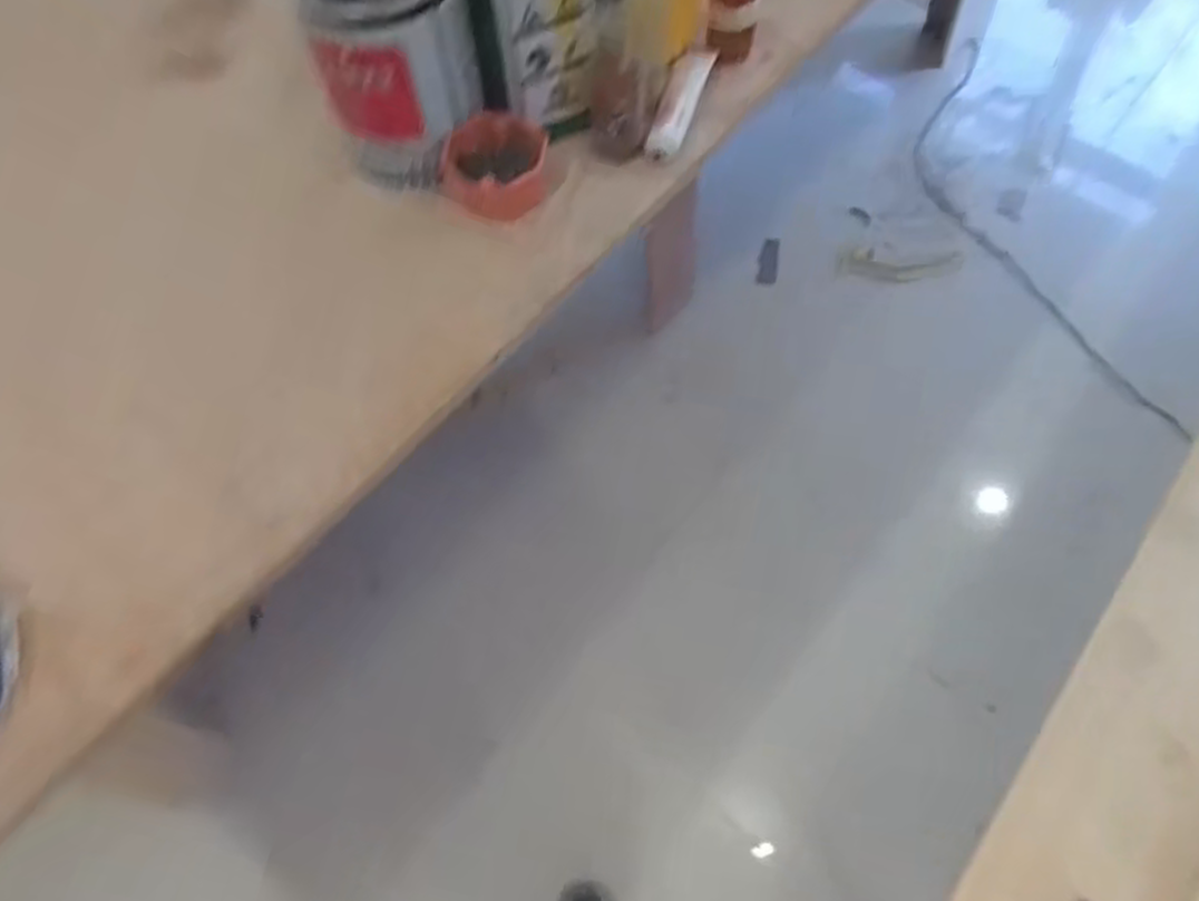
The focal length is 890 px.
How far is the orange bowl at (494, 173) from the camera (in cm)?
89.6
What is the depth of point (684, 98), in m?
0.943
